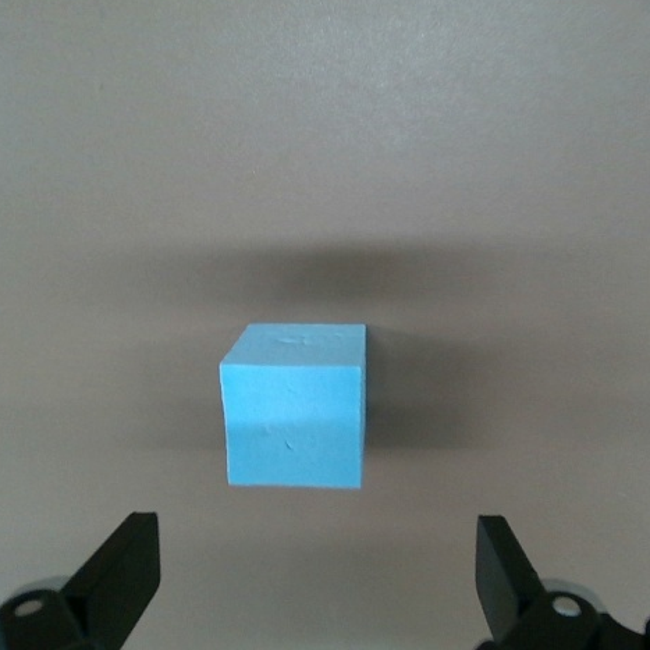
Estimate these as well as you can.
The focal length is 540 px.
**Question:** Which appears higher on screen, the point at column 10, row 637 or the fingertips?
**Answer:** the fingertips

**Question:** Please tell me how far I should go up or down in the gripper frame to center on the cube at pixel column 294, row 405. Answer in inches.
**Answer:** up by 0.9

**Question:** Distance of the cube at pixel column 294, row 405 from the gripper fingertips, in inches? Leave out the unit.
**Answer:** 2.5

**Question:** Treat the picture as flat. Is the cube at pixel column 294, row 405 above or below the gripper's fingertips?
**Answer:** above

